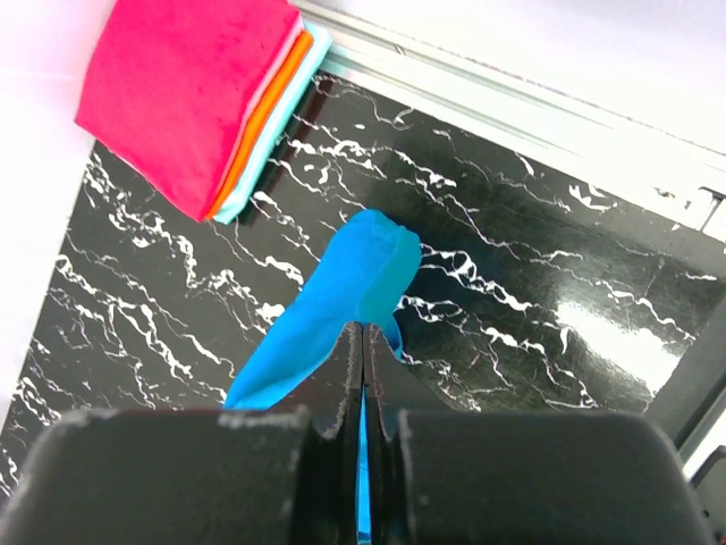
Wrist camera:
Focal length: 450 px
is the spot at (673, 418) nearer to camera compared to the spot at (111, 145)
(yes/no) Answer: yes
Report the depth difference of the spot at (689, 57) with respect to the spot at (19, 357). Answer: -31.6 cm
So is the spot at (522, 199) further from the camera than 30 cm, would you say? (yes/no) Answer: yes
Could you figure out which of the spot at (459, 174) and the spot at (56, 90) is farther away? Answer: the spot at (56, 90)
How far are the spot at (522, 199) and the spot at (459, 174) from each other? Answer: 6.1 cm
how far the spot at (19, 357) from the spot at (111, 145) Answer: 38.0 cm
